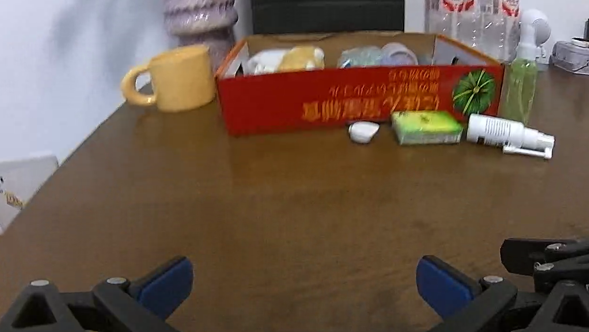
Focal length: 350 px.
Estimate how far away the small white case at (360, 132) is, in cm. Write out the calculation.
Real span ~ 2.9 cm
Edge pixels: (348, 132), (377, 132)
Apparent span = 377 - 348 = 29 px
Depth = focal length * real span / apparent span = 350 * 2.9 / 29 = 35.0 cm
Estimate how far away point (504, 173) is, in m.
0.28
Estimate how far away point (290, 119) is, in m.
0.37
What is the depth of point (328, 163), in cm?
31.7
